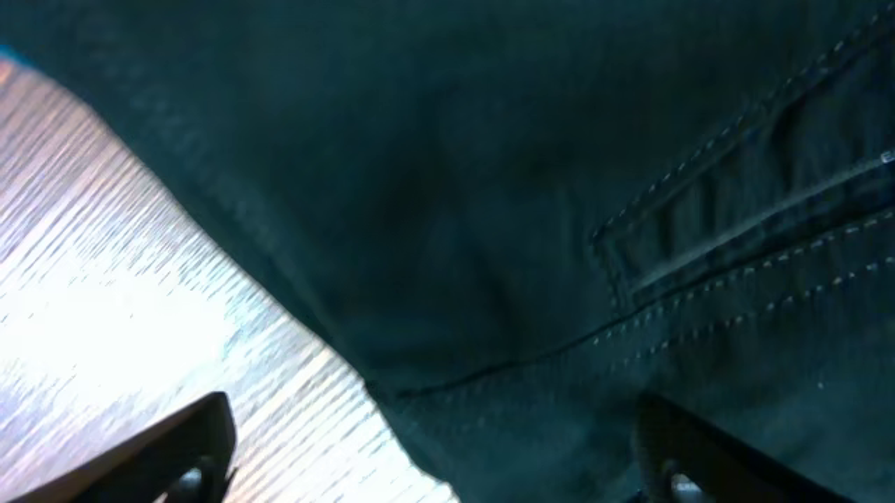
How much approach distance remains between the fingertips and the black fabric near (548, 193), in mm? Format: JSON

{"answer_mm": 52}

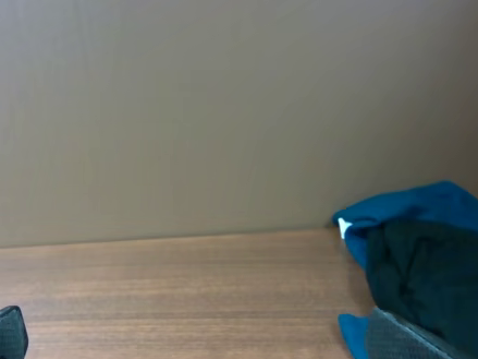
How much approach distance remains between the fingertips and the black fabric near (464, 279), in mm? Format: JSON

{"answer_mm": 221}

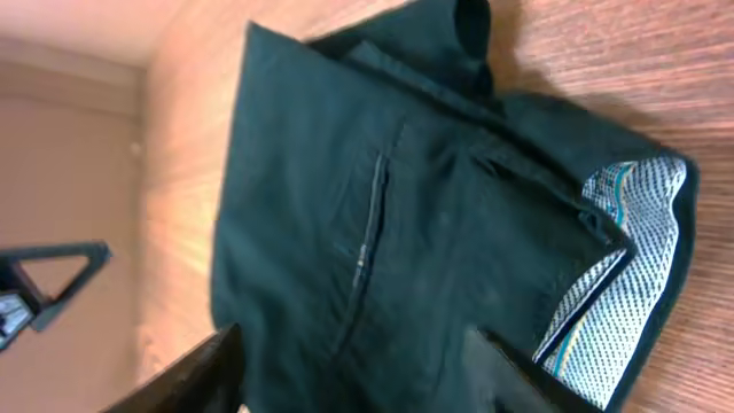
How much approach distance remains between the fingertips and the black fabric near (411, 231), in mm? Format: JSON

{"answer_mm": 106}

